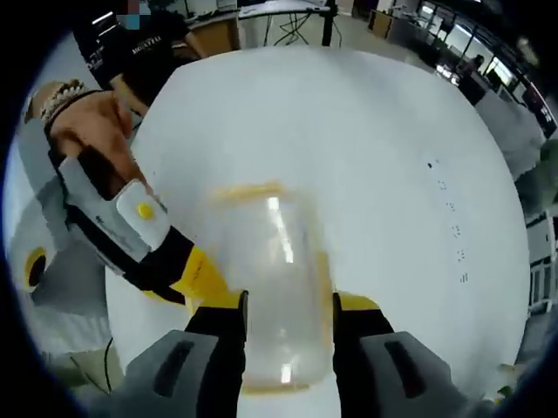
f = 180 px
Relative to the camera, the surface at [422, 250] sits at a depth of 21 cm.
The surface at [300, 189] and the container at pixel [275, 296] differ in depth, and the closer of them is the container at pixel [275, 296].
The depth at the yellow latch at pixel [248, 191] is 23 cm.
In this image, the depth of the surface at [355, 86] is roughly 32 cm.
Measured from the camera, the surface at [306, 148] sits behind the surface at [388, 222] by 4 cm.
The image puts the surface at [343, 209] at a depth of 23 cm.
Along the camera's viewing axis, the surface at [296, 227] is 22 cm out.
